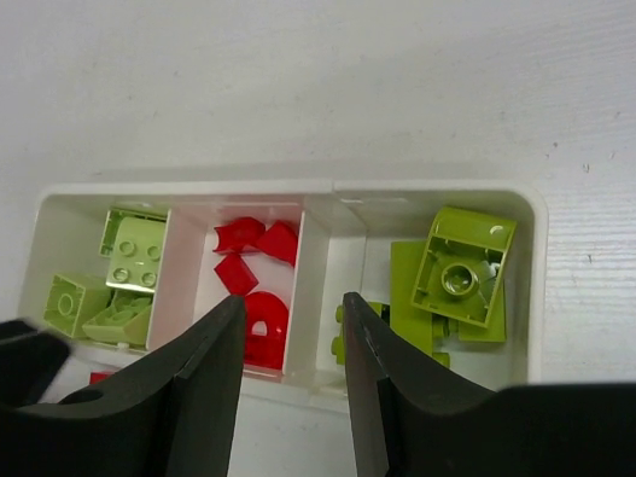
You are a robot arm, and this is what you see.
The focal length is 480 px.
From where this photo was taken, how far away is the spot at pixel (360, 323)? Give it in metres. The depth is 0.115 metres.
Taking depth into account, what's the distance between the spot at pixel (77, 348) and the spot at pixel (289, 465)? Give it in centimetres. Roughly 13.2 centimetres.
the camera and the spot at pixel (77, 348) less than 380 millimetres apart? yes
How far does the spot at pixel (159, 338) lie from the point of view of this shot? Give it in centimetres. The depth is 27.0 centimetres.
